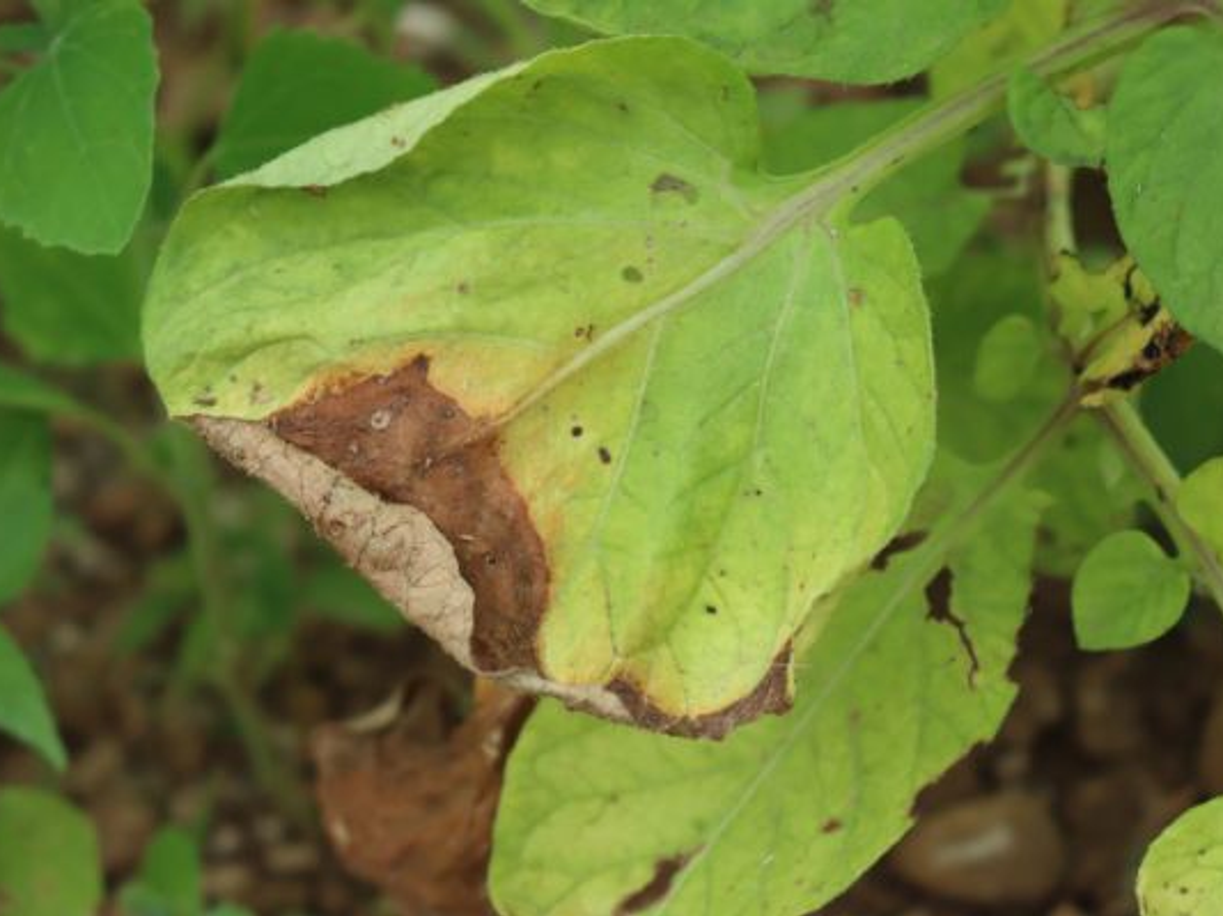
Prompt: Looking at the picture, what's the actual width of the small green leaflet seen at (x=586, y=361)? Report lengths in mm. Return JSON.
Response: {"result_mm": 48}

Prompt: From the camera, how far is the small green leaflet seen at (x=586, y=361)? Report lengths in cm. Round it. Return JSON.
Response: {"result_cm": 23}

